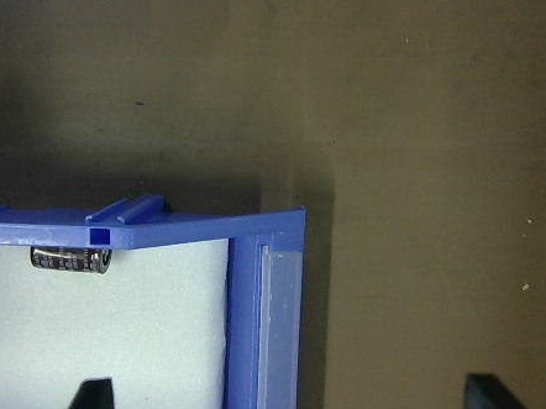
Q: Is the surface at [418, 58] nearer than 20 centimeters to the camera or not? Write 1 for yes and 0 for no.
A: 0
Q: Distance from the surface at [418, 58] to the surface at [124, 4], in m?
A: 0.213 meters
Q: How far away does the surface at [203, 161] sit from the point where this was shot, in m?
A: 0.416 meters
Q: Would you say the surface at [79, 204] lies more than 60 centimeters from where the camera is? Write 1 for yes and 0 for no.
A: 0
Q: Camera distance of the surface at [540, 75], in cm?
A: 41.0 centimeters
